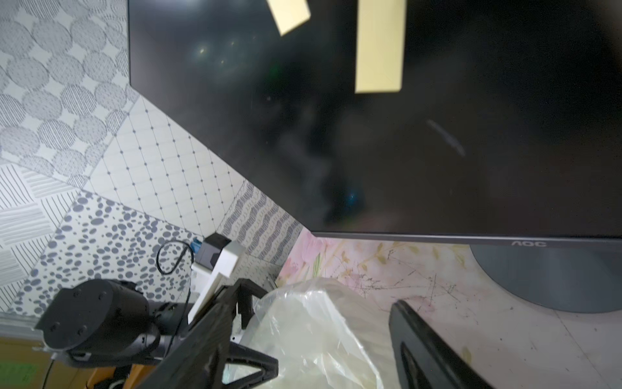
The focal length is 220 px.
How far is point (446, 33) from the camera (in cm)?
10.9
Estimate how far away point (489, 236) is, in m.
0.217
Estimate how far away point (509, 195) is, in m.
0.170
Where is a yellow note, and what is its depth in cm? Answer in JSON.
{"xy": [381, 27], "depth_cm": 9.4}
